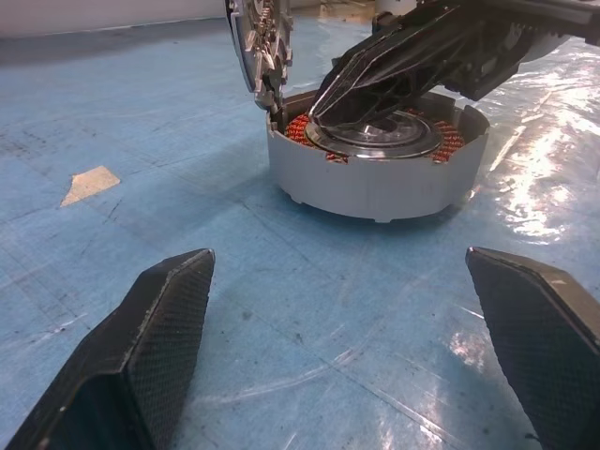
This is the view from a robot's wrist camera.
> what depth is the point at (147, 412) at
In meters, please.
Close to 0.063 metres.
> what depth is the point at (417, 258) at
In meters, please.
Close to 0.145 metres.
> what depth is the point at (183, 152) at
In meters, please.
Close to 0.224 metres.
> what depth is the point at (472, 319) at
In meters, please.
Close to 0.120 metres.
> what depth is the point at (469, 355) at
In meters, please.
Close to 0.109 metres.
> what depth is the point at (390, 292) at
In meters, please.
Close to 0.130 metres.
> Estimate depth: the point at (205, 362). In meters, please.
0.106 metres from the camera.
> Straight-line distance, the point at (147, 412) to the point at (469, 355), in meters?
~0.089 metres
